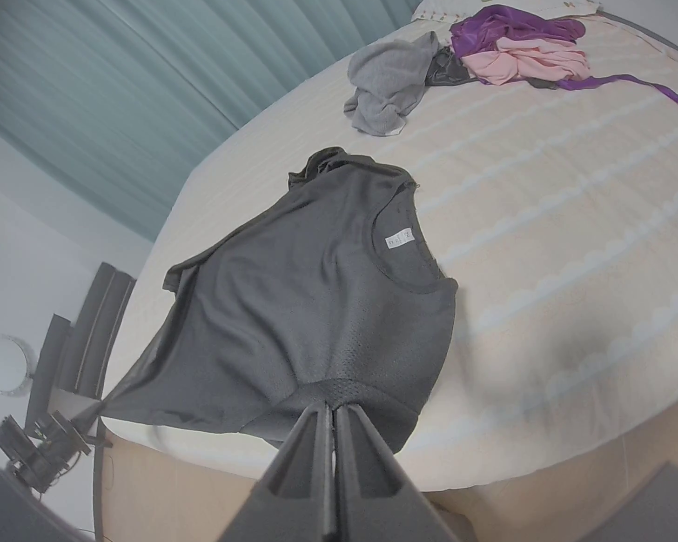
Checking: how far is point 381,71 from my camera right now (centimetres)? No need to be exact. 36
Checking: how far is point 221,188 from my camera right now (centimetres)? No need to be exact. 73
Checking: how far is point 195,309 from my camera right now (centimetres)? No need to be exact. 44
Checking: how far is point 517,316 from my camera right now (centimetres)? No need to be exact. 18
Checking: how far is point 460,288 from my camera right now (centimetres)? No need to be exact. 21
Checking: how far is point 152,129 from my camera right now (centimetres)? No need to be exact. 129
